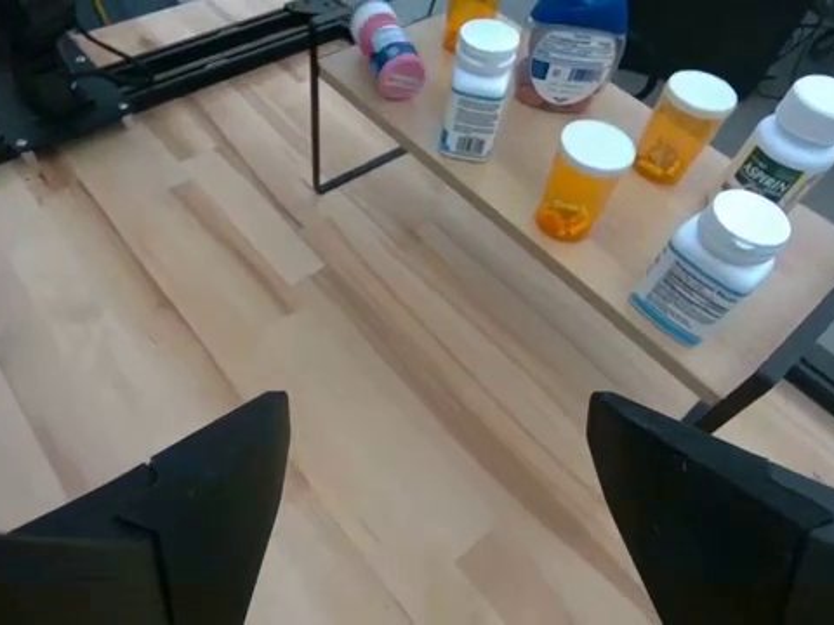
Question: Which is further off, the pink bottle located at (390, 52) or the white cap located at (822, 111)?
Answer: I'd go with the pink bottle.

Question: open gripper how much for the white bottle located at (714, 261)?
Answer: I'd say 0.047 metres.

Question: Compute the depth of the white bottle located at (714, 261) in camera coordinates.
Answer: Roughly 0.289 metres from the viewpoint.

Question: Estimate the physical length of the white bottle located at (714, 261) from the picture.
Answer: It's 0.087 metres long.

